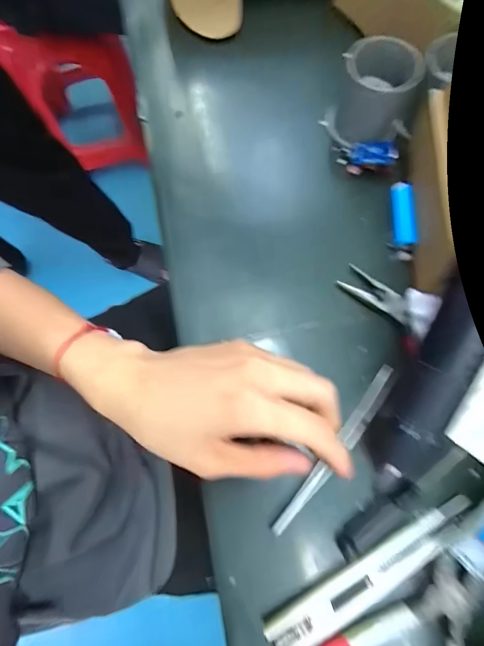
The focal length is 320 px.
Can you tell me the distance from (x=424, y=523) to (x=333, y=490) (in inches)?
2.16

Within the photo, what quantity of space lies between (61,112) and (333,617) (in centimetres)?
158.3

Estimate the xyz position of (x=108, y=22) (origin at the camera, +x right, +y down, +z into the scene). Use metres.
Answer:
(-0.289, -0.648, 0.701)

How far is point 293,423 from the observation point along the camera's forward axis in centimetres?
16.7

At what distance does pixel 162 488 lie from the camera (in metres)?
0.35

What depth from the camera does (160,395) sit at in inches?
7.06

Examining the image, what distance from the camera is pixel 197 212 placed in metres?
0.56

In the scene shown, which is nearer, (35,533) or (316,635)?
(316,635)

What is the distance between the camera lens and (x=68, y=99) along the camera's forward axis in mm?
1155

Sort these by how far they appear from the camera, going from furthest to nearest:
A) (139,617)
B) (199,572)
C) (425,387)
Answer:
1. (139,617)
2. (199,572)
3. (425,387)

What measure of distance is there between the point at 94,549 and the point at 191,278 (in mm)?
466

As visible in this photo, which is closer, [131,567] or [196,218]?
[131,567]

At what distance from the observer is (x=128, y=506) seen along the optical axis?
32.6 centimetres

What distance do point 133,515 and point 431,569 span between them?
0.866 feet

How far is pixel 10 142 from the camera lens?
1.665 ft

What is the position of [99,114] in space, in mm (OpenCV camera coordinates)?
(-525, -767, 1194)

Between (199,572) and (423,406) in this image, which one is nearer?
(423,406)

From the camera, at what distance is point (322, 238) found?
1.767ft

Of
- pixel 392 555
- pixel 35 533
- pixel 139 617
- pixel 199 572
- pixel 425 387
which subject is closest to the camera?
pixel 425 387

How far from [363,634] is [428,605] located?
40mm

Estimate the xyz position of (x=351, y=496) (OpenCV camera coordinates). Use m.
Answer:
(0.072, 0.114, 0.214)

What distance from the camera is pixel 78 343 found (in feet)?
0.70

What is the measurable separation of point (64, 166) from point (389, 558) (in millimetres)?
713
